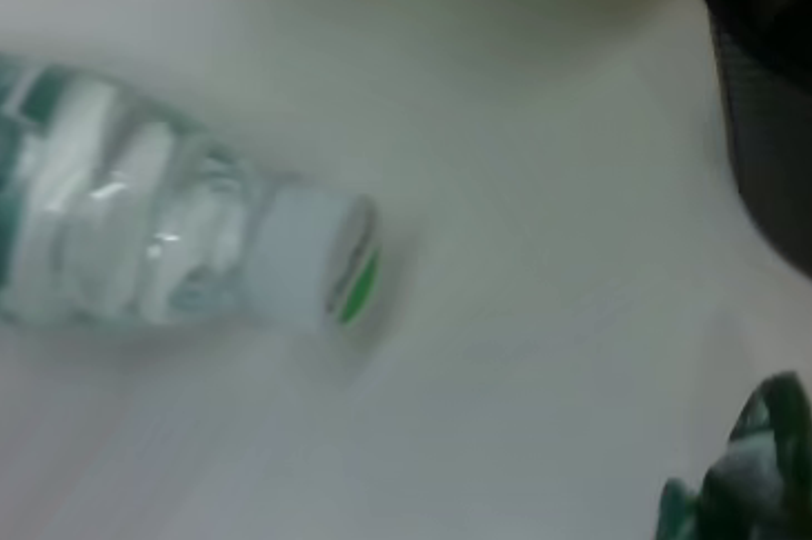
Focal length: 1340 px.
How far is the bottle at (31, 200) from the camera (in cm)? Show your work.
Actual span ≈ 5.6 cm
Endpoints: (5, 318), (62, 66)
Span in the image = √((62 - 5)² + (318 - 66)²) = 258 px
Depth = focal length × actual span / span in the image = 1340 × 5.6 / 258 = 29.1 cm
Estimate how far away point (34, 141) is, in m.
0.282
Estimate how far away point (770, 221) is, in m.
0.277
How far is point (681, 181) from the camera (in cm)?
30.3
